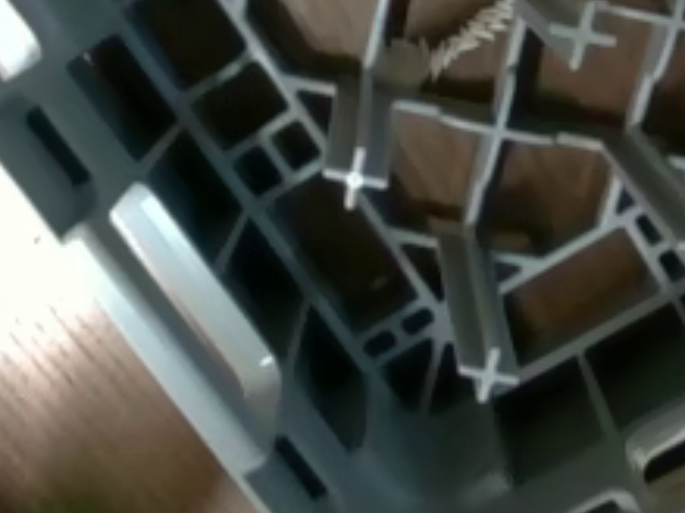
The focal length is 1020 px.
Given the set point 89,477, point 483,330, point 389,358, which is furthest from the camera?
point 89,477

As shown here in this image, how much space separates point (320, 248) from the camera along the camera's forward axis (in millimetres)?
302

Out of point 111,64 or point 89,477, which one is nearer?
point 111,64

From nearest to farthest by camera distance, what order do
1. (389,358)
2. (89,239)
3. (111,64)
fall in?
(89,239) → (111,64) → (389,358)

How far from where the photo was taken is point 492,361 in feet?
0.718

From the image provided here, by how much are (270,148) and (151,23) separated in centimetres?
4.7

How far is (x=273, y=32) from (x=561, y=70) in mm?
81

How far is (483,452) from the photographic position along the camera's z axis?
0.288 meters

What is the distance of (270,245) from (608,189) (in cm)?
9.8

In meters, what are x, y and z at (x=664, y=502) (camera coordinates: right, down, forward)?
(0.074, 0.056, 0.235)

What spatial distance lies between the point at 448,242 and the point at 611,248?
5.1 centimetres

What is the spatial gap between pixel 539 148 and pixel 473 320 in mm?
75

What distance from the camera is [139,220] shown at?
0.226m

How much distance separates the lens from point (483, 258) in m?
0.279

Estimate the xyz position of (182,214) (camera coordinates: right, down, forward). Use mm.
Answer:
(-40, -11, 256)

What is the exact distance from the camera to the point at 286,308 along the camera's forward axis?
0.941 ft

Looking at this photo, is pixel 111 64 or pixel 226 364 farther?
pixel 111 64

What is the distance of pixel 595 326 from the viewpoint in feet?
1.005

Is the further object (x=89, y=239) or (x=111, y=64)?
(x=111, y=64)

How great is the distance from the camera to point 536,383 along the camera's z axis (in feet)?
1.000

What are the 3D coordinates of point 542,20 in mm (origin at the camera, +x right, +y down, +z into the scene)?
(44, -52, 220)

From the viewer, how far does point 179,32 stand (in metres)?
0.280

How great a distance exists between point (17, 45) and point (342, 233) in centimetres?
11.2
